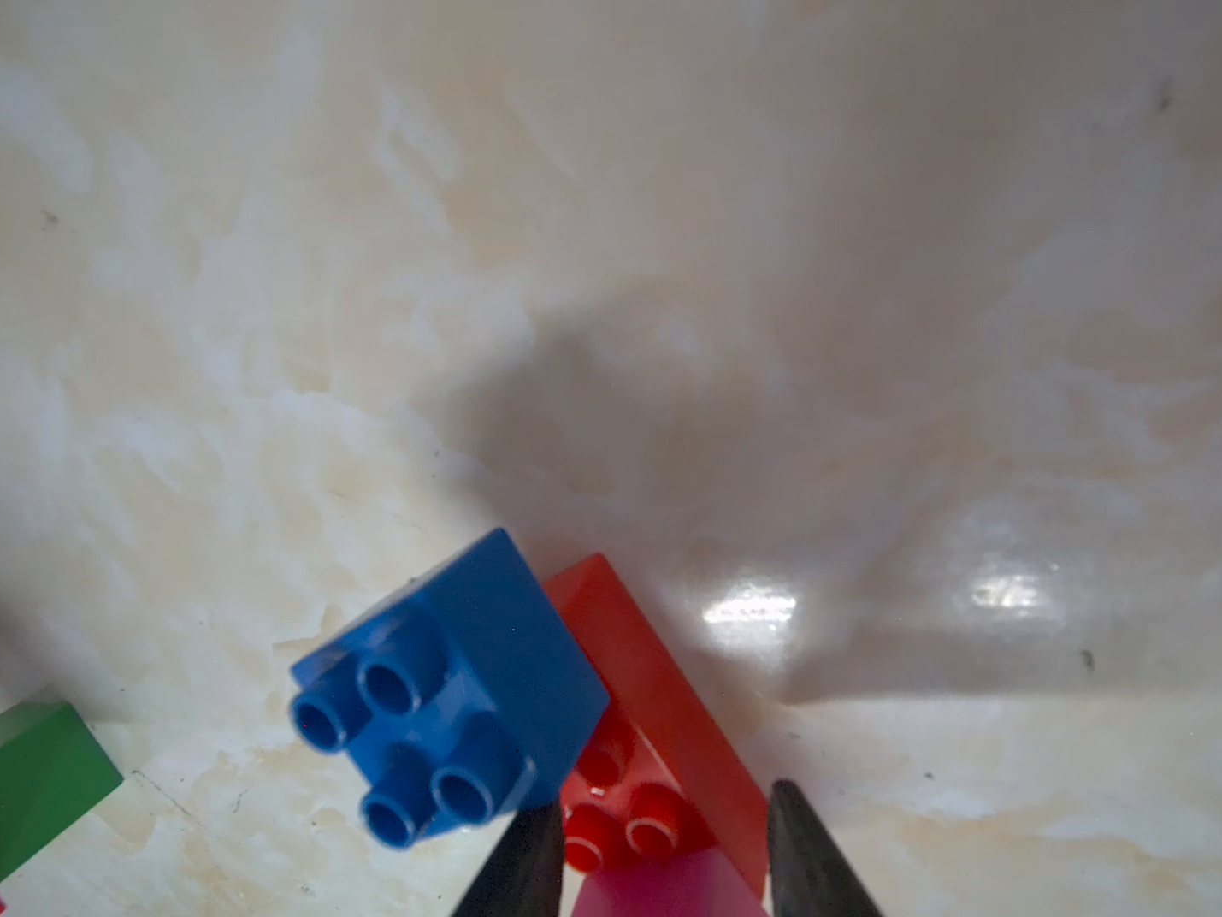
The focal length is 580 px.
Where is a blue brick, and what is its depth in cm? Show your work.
Pixel: (452, 689)
Edges: (383, 602), (515, 809)
Size in pixels = √((515 − 383)² + (809 − 602)²) = 246 px
Physical size ≈ 3.1 cm
Depth = focal length × physical size ÷ size in pixels = 580 × 3.1 ÷ 246 = 7.3 cm
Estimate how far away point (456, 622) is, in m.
0.07
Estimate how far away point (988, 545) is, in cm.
9.0
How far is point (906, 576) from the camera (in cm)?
9.5
